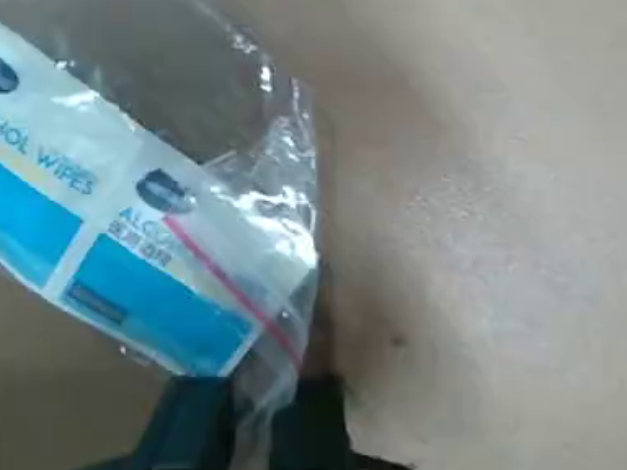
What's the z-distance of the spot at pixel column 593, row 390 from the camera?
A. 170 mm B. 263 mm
A. 170 mm

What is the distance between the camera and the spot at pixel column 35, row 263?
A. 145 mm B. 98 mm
A. 145 mm

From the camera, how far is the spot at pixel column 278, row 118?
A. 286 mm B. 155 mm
B. 155 mm

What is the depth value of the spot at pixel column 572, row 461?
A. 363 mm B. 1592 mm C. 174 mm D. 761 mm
C. 174 mm

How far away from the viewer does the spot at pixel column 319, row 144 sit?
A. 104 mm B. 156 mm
B. 156 mm

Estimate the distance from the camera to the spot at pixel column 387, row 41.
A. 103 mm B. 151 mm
B. 151 mm

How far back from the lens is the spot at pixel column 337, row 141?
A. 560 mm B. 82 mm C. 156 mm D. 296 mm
C. 156 mm

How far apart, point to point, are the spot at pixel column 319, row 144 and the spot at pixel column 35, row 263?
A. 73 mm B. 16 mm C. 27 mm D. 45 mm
A. 73 mm

